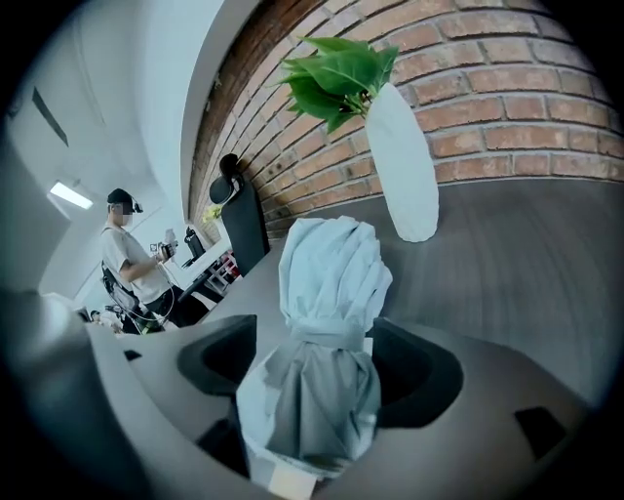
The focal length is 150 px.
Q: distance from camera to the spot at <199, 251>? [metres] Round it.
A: About 2.29m.
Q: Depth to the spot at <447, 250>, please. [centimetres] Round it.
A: About 16cm.
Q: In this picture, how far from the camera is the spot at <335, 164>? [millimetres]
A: About 400mm.
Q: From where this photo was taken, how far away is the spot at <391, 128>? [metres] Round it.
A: About 0.13m.
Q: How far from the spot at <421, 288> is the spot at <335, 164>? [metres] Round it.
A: About 0.39m.
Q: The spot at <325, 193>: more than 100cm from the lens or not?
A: No.
